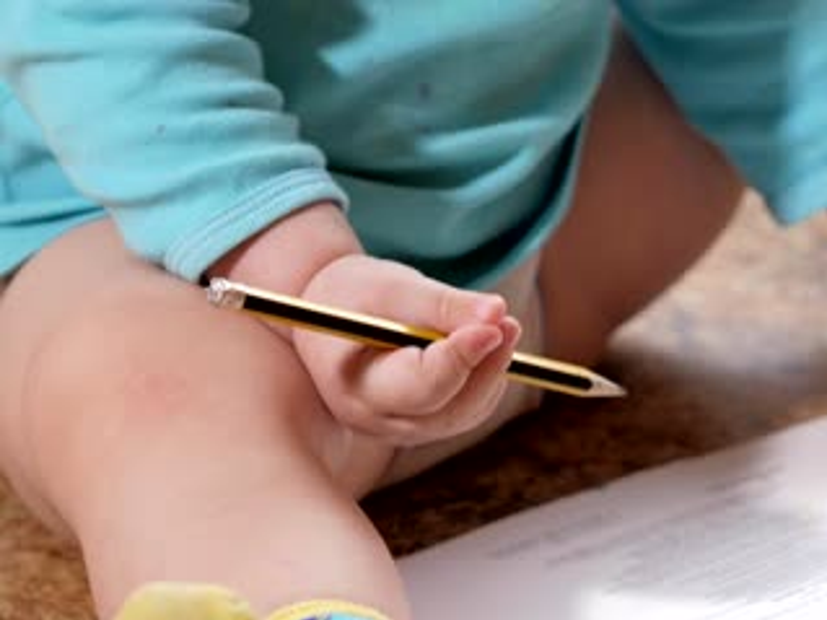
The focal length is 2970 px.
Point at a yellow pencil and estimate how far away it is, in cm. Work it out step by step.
Position in the image: (395, 335)
Edge pixels: (208, 289), (623, 393)
Size in the image = √((623 − 208)² + (393 − 289)²) = 428 px
Actual size ≈ 12.3 cm
Distance = focal length × actual size ÷ size in the image = 2970 × 12.3 ÷ 428 = 85.4 cm
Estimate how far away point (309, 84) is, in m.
0.984
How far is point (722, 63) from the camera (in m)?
1.096
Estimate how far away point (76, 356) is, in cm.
91.1
